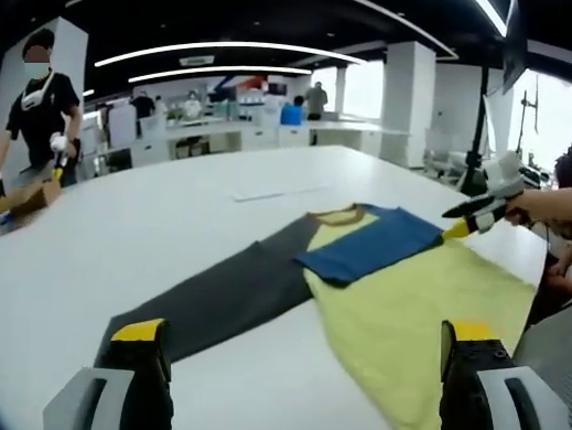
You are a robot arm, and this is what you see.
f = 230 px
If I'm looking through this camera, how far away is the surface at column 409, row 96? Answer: I'd estimate 3.15 metres.
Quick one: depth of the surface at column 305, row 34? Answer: About 3.70 metres.
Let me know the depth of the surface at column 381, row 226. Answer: It's 0.42 metres away.
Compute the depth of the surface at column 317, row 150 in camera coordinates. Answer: 1.12 metres or so.
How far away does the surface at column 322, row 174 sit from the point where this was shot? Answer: 0.75 metres.
